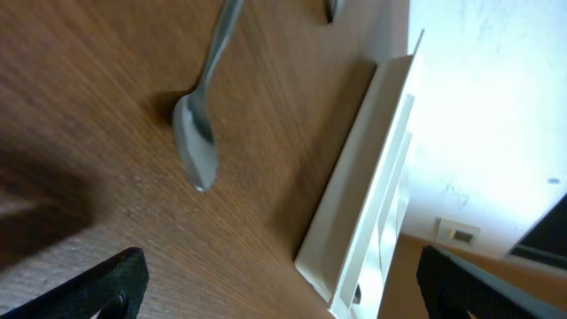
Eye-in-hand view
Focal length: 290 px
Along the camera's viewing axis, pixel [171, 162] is 4.7 inches out.
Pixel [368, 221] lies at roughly 12.5 inches from the camera.
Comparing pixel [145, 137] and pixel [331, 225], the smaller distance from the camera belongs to pixel [145, 137].
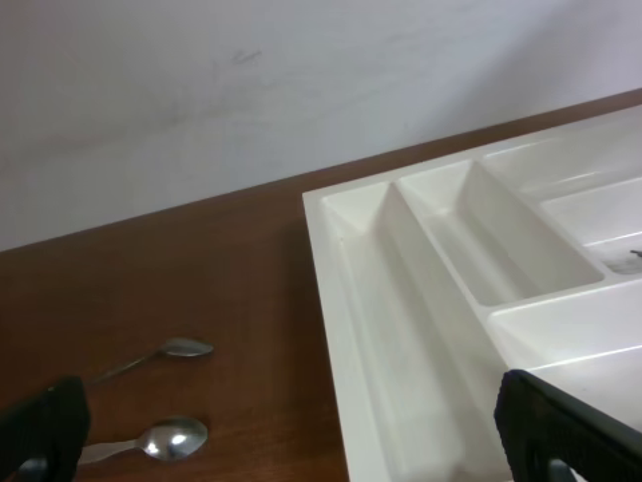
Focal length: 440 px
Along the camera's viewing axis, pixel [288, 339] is 13.6 inches out.
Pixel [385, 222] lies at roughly 17.4 inches from the camera.
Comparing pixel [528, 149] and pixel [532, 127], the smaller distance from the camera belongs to pixel [528, 149].
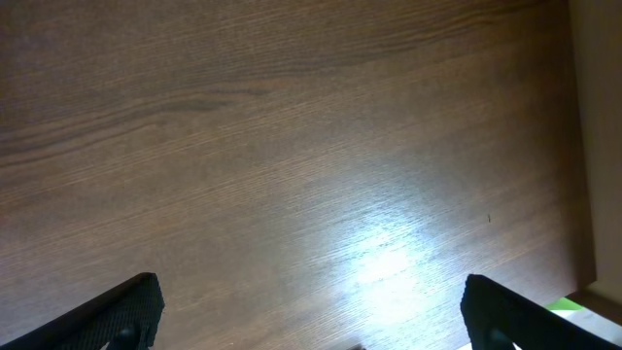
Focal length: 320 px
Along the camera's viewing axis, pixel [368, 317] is 14.5 inches out.
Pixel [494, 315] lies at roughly 3.1 inches from the camera.
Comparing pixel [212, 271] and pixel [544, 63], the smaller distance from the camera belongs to pixel [212, 271].
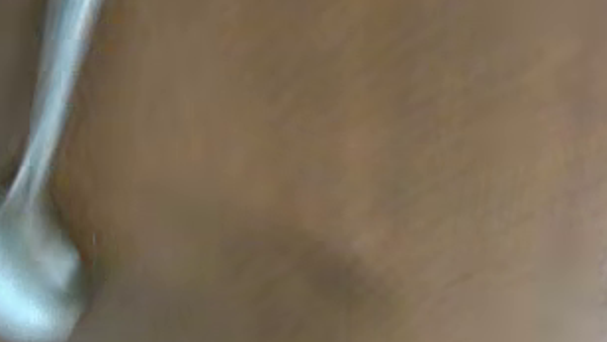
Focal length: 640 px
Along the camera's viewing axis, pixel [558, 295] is 6.2 inches out.
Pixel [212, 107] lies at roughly 6.0 inches from the camera.
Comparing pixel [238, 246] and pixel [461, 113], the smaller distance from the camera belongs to pixel [461, 113].
